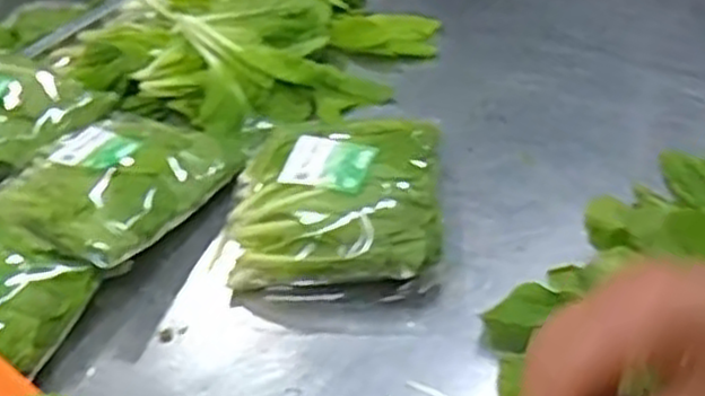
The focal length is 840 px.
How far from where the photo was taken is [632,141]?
881 mm

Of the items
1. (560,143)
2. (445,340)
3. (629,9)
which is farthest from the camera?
(629,9)

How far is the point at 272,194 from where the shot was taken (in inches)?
30.79

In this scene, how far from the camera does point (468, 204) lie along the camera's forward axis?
837 millimetres

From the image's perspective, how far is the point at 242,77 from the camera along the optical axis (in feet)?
3.05

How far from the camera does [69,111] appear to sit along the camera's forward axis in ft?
3.09

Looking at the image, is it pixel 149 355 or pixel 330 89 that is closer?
pixel 149 355

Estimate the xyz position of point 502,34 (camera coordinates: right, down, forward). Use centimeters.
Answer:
(19.0, -20.8, 106.3)

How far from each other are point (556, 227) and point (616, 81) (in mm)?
248

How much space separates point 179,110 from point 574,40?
0.48 meters

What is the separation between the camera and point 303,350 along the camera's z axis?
0.72m

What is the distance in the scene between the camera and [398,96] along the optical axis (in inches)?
37.99

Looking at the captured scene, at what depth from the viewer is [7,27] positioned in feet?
5.32

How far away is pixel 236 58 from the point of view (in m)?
0.94

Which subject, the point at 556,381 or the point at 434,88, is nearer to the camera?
the point at 556,381

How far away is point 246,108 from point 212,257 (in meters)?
0.21

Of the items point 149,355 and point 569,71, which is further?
point 569,71

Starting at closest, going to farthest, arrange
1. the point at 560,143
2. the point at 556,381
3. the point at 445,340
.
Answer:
the point at 556,381 < the point at 445,340 < the point at 560,143

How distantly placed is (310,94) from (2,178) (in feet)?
1.15

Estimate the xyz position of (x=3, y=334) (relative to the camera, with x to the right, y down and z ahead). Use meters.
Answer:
(-0.282, 0.111, 0.684)

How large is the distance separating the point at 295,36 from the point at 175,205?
292 mm

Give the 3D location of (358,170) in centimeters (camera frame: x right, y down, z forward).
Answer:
(0.6, -2.5, 77.4)

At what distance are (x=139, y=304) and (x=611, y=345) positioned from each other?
55.5 centimetres
